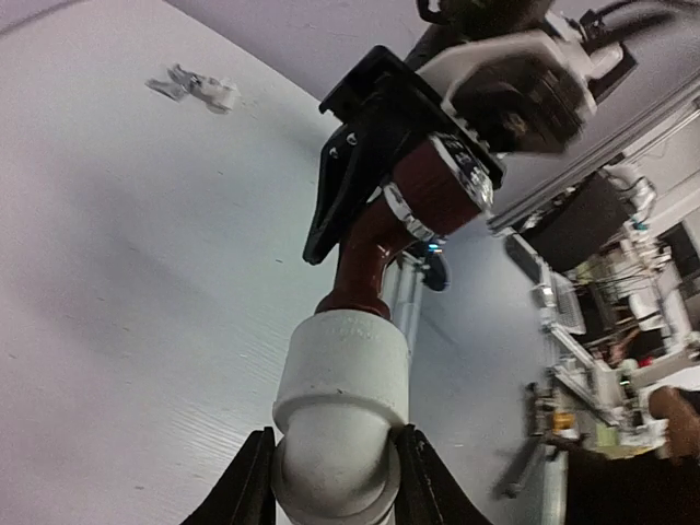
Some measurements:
<question>What's the distance to pixel (x=488, y=346) from the camera position in cm? No need to be exact.</question>
<answer>64</answer>
<question>Out of pixel (x=377, y=327) and pixel (x=503, y=410), which is closer in?</question>
<answer>pixel (x=377, y=327)</answer>
<question>How far is pixel (x=209, y=397) from me, looking through this camera in cm? No need to be exact.</question>
<answer>34</answer>
<question>Using depth, how far is pixel (x=235, y=178) from pixel (x=488, y=346) in cm? No need to be exact.</question>
<answer>52</answer>
<question>depth of pixel (x=116, y=196)
I need it in cm. No need to be exact.</question>
<answer>37</answer>
<question>Give the depth of pixel (x=129, y=126) relative to the camera. I need it in cm. No need to be exact.</question>
<answer>42</answer>
<question>Pixel (x=116, y=196) from pixel (x=209, y=397), distance in cm? No need to be exact.</question>
<answer>25</answer>
